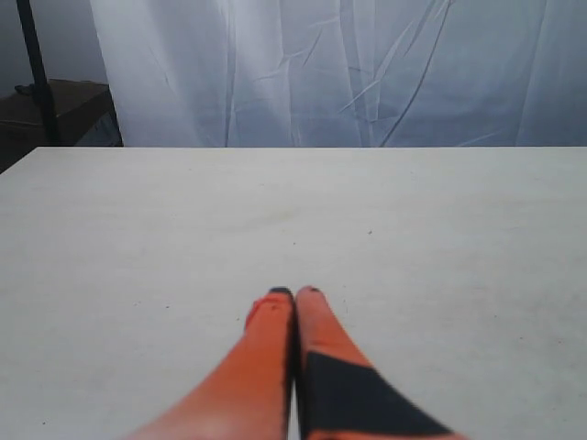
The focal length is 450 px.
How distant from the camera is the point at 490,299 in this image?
402 mm

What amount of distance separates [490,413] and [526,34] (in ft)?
2.10

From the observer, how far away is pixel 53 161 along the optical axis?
0.66 metres

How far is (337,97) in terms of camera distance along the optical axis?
79.8 centimetres

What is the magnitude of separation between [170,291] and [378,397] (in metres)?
0.37

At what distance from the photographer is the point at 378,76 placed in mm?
778

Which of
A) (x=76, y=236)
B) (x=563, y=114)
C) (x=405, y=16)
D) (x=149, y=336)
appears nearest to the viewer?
(x=149, y=336)

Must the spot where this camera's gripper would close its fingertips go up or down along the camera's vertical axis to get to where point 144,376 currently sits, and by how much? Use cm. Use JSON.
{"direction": "down", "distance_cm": 9.8}

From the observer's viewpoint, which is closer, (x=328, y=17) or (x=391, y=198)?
(x=391, y=198)

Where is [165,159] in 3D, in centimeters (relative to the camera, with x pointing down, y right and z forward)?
(-5.8, -18.5, 66.3)

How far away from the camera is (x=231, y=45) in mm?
756

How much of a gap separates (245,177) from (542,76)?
53.7 cm

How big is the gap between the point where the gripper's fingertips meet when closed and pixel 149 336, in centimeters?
28.5

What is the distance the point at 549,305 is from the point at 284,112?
0.54 meters

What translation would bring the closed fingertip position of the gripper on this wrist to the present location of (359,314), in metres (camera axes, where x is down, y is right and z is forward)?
(0.066, 0.055, 0.266)

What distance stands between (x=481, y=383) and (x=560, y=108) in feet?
2.09

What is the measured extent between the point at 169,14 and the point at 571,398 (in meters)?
0.72

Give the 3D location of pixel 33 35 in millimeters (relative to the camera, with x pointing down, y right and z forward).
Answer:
(-262, -412, 727)

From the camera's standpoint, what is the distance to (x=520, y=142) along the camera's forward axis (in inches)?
32.39

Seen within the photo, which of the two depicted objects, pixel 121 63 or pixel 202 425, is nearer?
pixel 202 425

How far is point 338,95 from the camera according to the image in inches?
31.37

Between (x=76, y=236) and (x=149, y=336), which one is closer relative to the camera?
(x=149, y=336)

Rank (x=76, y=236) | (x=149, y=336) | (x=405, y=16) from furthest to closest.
(x=405, y=16)
(x=76, y=236)
(x=149, y=336)

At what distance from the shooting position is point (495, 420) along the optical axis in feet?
0.99

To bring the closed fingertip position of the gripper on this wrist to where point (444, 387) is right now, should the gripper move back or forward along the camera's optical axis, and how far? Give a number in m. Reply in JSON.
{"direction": "forward", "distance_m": 0.204}

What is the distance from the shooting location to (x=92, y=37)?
2.951 ft

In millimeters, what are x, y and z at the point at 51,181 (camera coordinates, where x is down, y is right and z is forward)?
(-23, -318, 603)
